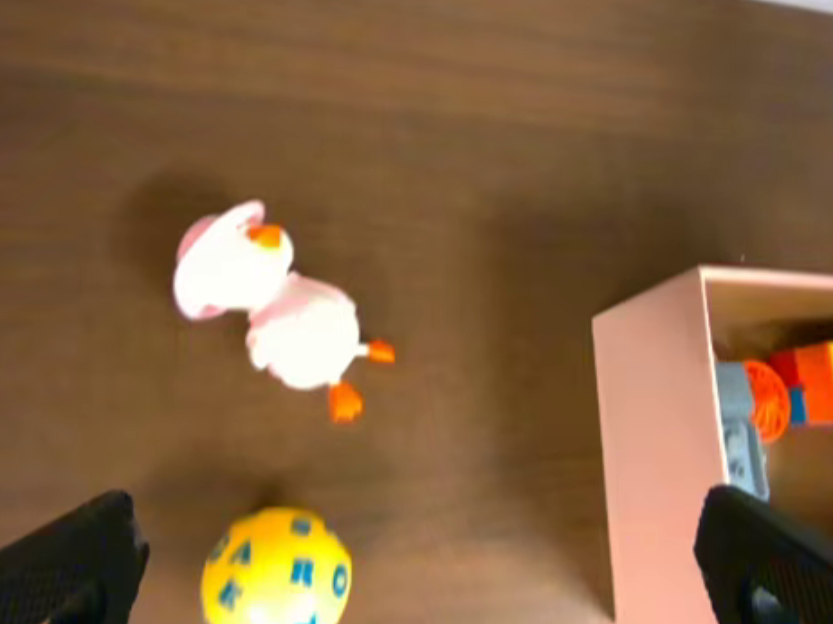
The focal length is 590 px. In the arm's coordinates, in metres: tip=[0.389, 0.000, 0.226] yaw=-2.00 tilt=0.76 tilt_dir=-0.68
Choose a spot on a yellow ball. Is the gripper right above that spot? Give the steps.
Yellow ball: at (276, 570)
Spot straight below the gripper: (321, 492)
Offset right in the image ≈ -0.021 m
Offset up in the image ≈ -0.032 m
Image right, in the arm's axes = (cos(yaw), sin(yaw)) = (cos(-2.00), sin(-2.00)) = (-0.416, -0.909)
Image up, in the arm's axes = (-sin(yaw), cos(yaw)) = (0.909, -0.416)
Move = offset right × image right + offset up × image up = -0.021 × (-0.416, -0.909) + (-0.032) × (0.909, -0.416) = (-0.020, 0.032) m
Target = tip + move = (0.389, 0.000) + (-0.020, 0.032) = (0.369, 0.032) m
Distance to move = √((-0.020)² + 0.032²) = 0.038 m
Lined up (within 0.02 m)? 0.038 ≥ 0.02, so no
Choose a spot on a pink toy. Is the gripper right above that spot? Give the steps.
Pink toy: at (237, 251)
Spot straight below the gripper: (321, 492)
Offset right in the image ≈ -0.051 m
Offset up in the image ≈ 0.114 m
Image right, in the arm's axes = (cos(yaw), sin(yaw)) = (cos(-2.00), sin(-2.00)) = (-0.416, -0.909)
Image up, in the arm's axes = (-sin(yaw), cos(yaw)) = (0.909, -0.416)
Move = offset right × image right + offset up × image up = -0.051 × (-0.416, -0.909) + 0.114 × (0.909, -0.416) = (0.125, -0.001) m
Target = tip + move = (0.389, 0.000) + (0.125, -0.001) = (0.514, -0.001) m
Distance to move = √(0.125² + (-0.001)²) = 0.125 m
Lined up (within 0.02 m)? 0.125 ≥ 0.02, so no
